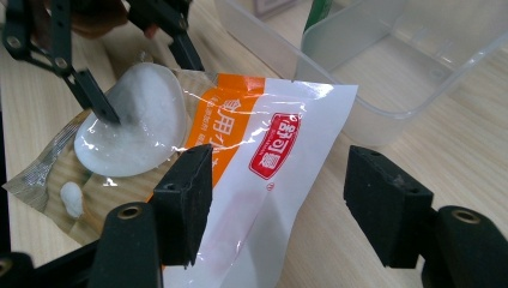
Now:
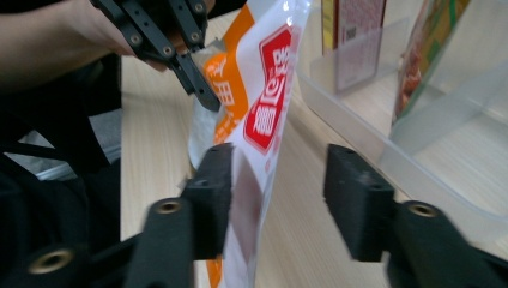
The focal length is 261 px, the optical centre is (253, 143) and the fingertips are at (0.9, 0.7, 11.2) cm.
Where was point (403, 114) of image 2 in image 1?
[311, 22]
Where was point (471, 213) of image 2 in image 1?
[369, 113]
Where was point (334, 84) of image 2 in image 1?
[254, 6]
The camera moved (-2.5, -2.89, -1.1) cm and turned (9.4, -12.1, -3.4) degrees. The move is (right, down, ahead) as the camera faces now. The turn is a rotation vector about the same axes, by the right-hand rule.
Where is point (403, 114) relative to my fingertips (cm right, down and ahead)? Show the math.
Match in image 1: (311, 22)
Lens distortion: small
Corrected for the turn = (311, 22) rotated by (-9.4, 12.1, 3.4) degrees = (373, 69)
Shift in y = 69 - 114 = -45 px
Pixels from centre = 69 - 143 = -74 px
Depth = (focal length * move down - pixels from centre * move ahead) / shift = (261 * (-2.89) - (-74) * (-1.1)) / (-45) = (-754.29 - 81.4) / (-45) = -835.69 / (-45) = 18.6 cm
Right of the camera = (x - centre x) * depth / focal length = (403 - 253) * 18.6 / 261 = 10.7 cm
Down from the camera = (y - centre y) * depth / focal length = (114 - 143) * 18.6 / 261 = -2.1 cm
Offset = (right, down, depth) - fingertips = (10.7, -2.1, 18.6) - (0.9, 0.7, 11.2) = (9.8, -2.8, 7.4) cm
Between the fingers? no
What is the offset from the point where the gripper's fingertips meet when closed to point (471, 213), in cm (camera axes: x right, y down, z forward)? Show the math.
Match in image 1: (369, 113)
Lens distortion: small
Corrected for the turn = (369, 113) rotated by (-9.4, 12.1, 3.4) degrees = (443, 165)
Shift in y = 165 - 213 = -48 px
Pixels from centre = 165 - 143 = 22 px
Depth = (focal length * move down - pixels from centre * move ahead) / shift = (261 * (-2.89) - 22 * (-1.1)) / (-48) = (-754.29 - (-24.2)) / (-48) = -730.09 / (-48) = 15.2 cm
Right of the camera = (x - centre x) * depth / focal length = (471 - 253) * 15.2 / 261 = 12.7 cm
Down from the camera = (y - centre y) * depth / focal length = (213 - 143) * 15.2 / 261 = 4.1 cm
Offset = (right, down, depth) - fingertips = (12.7, 4.1, 15.2) - (0.9, 0.7, 11.2) = (11.8, 3.4, 4.0) cm
Between the fingers? no
